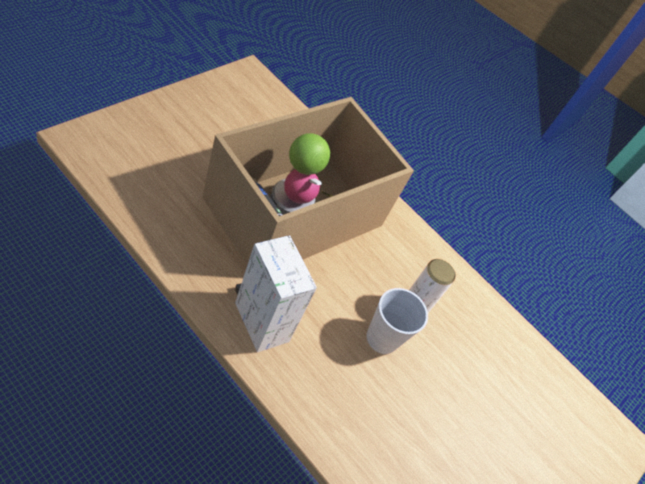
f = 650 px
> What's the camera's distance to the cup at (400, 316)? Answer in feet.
3.7 ft.
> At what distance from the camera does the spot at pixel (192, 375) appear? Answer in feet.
5.9 ft.
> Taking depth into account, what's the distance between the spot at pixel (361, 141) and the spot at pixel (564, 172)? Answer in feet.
5.9 ft.
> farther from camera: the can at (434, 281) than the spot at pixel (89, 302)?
Nope.
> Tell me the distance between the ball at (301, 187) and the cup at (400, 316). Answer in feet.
1.0 ft.
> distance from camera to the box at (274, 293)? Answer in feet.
3.1 ft.
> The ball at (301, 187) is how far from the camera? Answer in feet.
3.9 ft.
